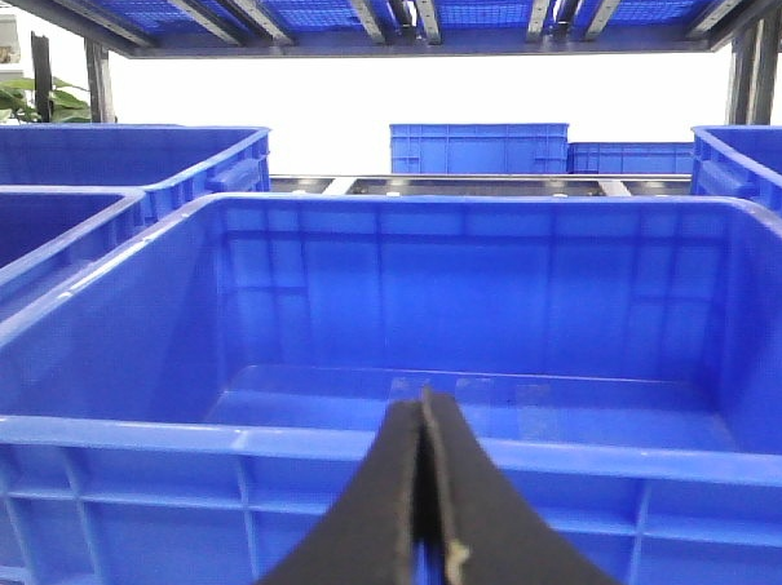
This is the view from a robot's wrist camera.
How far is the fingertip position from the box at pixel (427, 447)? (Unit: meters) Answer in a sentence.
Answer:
Distance from the claw tips to the box at pixel (427, 447) is estimated at 0.023 meters.
